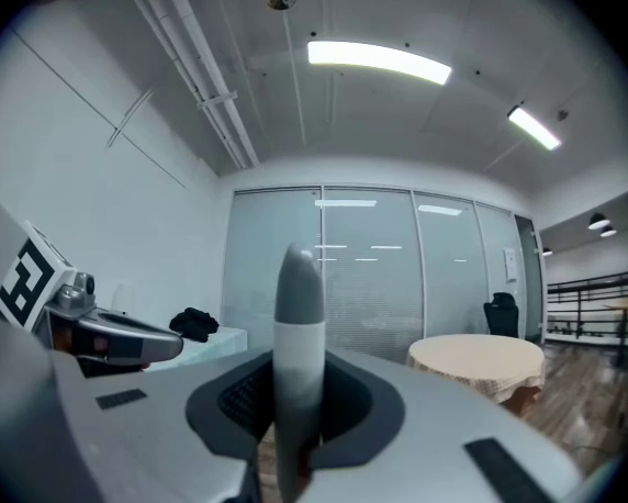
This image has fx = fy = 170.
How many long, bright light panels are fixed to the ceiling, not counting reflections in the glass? Two panels
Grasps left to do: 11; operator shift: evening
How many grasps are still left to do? There are 11 grasps left to do.
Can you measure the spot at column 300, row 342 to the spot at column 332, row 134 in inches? 102.4 in
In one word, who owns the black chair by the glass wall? Unknown
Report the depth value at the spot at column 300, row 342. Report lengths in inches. 2.8 in
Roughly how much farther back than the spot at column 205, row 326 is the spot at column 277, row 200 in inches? 26.5 in
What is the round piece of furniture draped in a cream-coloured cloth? It is a round table covered with a tablecloth.
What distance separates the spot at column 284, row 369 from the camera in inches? 2.8 in
